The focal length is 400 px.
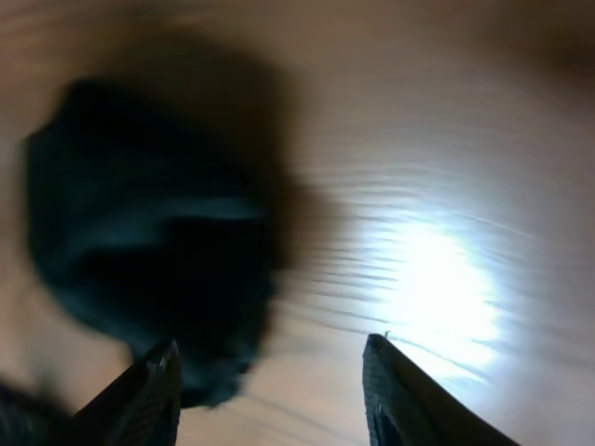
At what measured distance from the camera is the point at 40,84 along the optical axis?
28.4cm

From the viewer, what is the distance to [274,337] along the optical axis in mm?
247

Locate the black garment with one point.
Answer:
(144, 236)

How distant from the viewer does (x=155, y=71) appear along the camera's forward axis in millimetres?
221

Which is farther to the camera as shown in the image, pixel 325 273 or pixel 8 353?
pixel 8 353

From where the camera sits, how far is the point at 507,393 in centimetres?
18.2

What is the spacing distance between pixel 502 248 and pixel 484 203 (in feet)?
0.063

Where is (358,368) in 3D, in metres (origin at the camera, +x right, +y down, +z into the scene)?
(0.033, 0.079, 0.221)

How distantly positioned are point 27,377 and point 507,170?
64.8 centimetres

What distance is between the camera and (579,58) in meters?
0.130

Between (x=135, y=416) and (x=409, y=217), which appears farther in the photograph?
(x=409, y=217)

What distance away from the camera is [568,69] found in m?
0.133

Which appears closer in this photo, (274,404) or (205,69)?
(205,69)

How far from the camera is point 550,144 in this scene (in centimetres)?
14.2

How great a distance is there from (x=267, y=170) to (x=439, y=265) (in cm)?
9.3

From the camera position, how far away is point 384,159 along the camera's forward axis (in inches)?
6.80

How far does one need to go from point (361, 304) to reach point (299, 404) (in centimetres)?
9.6

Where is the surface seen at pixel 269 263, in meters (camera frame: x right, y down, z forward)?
(-0.016, 0.023, 0.227)
